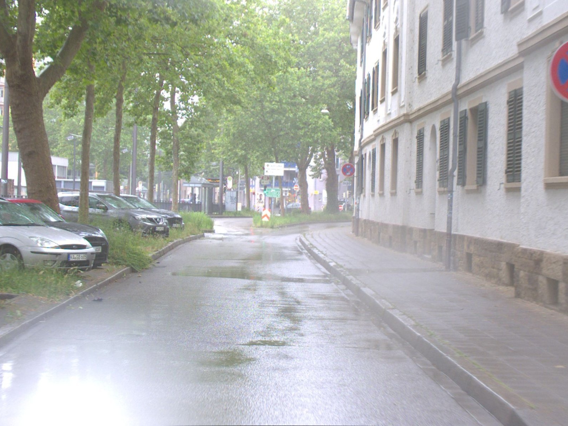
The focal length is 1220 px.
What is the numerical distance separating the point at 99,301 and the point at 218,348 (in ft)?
17.5

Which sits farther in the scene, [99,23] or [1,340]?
[99,23]

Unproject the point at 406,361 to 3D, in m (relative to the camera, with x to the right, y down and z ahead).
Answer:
(1.13, 1.35, 11.20)

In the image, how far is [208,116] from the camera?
65.1m

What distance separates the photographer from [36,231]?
20.9 meters

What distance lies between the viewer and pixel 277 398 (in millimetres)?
8873

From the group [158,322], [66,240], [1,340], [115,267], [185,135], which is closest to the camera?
[1,340]

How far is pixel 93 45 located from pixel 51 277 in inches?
530

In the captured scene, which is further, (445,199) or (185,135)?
(185,135)

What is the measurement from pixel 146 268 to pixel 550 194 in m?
11.6

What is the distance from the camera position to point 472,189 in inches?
988

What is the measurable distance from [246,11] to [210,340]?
113ft

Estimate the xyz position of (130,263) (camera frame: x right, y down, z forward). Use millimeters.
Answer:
(-3300, 1085, 26057)

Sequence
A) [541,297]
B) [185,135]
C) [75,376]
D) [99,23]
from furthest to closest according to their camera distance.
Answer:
1. [185,135]
2. [99,23]
3. [541,297]
4. [75,376]

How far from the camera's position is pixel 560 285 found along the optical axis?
53.6 feet

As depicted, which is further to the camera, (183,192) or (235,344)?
(183,192)

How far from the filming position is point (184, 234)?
43.7 meters

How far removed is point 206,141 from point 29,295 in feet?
158

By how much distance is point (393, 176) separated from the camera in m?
39.3

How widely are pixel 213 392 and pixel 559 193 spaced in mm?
8620

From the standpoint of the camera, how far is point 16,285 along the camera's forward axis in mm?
16975

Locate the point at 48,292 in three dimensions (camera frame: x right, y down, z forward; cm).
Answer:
(-322, 108, 1660)

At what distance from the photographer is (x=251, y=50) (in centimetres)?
5269
